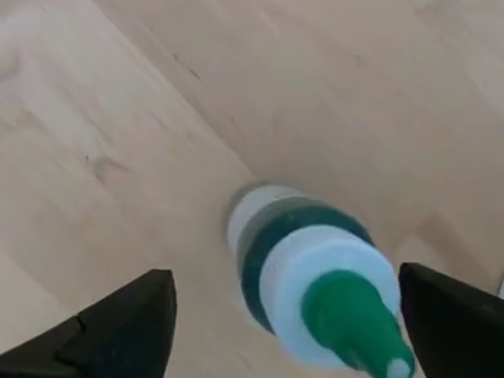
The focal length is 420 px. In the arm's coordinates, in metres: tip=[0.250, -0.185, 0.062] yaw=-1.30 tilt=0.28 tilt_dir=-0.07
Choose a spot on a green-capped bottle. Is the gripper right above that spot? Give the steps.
Green-capped bottle: at (318, 290)
Where the gripper would land: (286, 277)
Offset right in the image ≈ 0.003 m
Offset up in the image ≈ 0.001 m
Image right, in the arm's axes = (cos(yaw), sin(yaw)) = (cos(-1.30), sin(-1.30)) = (0.267, -0.964)
Image up, in the arm's axes = (-sin(yaw), cos(yaw)) = (0.964, 0.267)
Move = offset right × image right + offset up × image up = 0.003 × (0.267, -0.964) + 0.001 × (0.964, 0.267) = (0.002, -0.003) m
New position = tip + move = (0.250, -0.185) + (0.002, -0.003) = (0.252, -0.188) m
Distance to move = √(0.002² + (-0.003)²) = 0.004 m
Lined up (within 0.02 m)? 0.004 < 0.02, so yes
